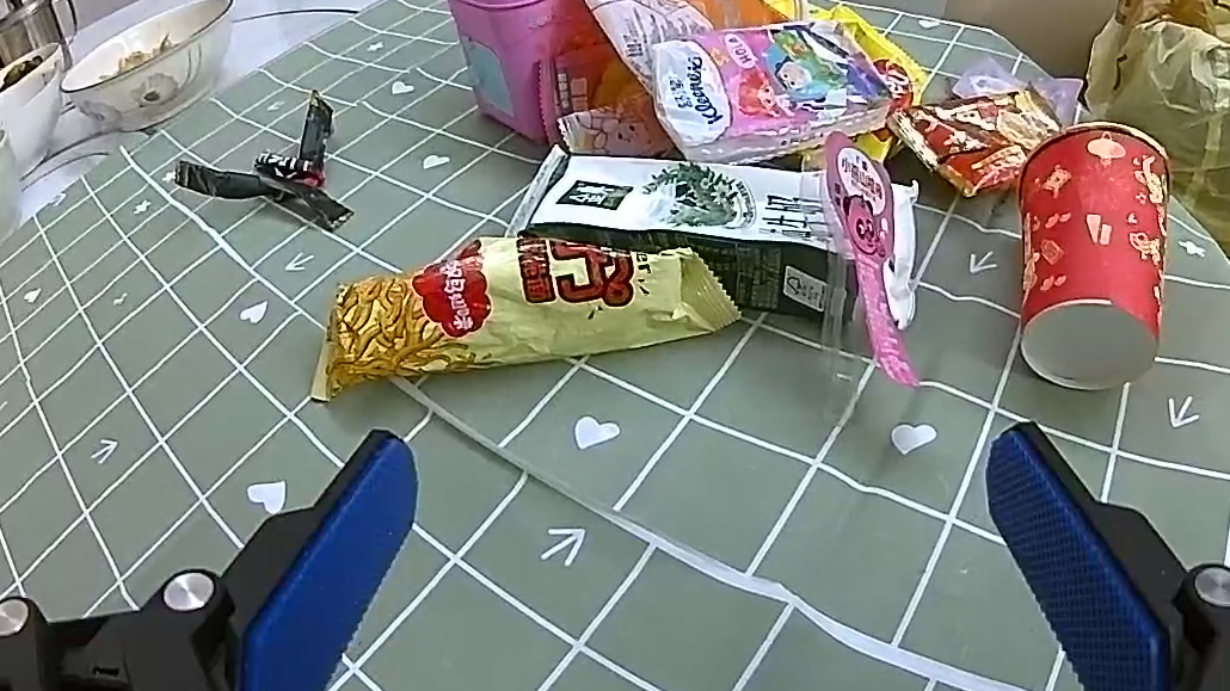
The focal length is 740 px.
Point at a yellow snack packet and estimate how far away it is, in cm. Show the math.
Pixel: (516, 316)
Endpoints: (504, 236), (526, 365)
Apparent size = √((526 - 504)² + (365 - 236)²) = 131 px
Actual size ≈ 4.7 cm
Distance = focal length × actual size / apparent size = 740 × 4.7 / 131 = 26.5 cm
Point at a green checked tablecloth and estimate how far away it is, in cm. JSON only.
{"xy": [146, 316], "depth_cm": 29.6}
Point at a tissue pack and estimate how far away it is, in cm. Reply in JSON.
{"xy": [767, 90], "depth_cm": 33.4}
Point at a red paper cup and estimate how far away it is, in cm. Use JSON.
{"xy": [1095, 251], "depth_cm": 22.4}
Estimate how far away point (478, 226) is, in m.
0.342
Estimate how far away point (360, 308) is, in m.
0.242
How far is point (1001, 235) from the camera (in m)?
0.315
